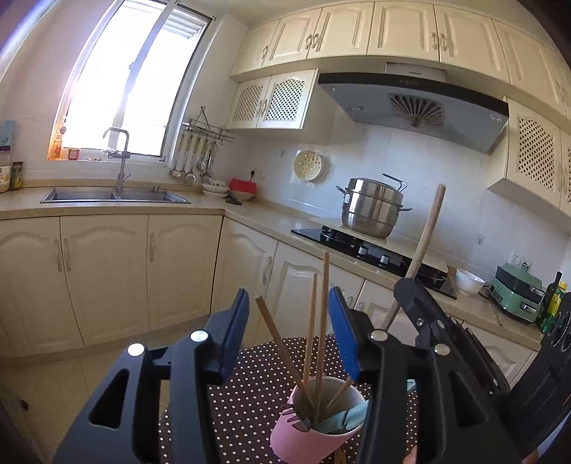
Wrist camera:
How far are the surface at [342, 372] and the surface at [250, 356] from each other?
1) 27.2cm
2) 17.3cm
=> 2) 17.3cm
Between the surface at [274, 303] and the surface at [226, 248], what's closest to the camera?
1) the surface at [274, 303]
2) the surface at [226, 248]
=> 1) the surface at [274, 303]
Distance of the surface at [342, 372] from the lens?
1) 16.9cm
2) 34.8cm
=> 2) 34.8cm
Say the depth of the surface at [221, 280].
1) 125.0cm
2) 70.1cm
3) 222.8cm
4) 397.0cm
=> 1) 125.0cm
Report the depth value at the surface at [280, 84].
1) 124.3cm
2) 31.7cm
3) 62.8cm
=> 1) 124.3cm
